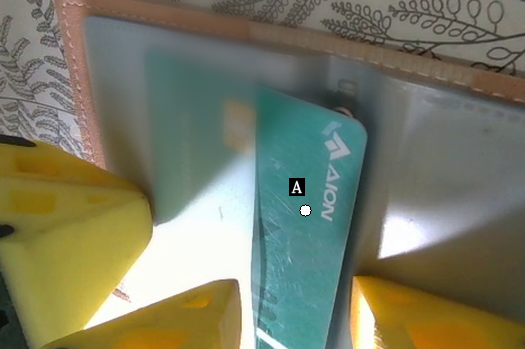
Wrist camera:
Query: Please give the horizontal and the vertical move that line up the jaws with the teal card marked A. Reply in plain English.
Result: The in-plane displacement between the gripper axis and the teal card marked A amounts to 0.2 cm to the right and 1.9 cm up.
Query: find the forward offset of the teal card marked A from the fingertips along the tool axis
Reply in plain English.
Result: The axial distance from the jaws to the teal card marked A is 0.6 cm.
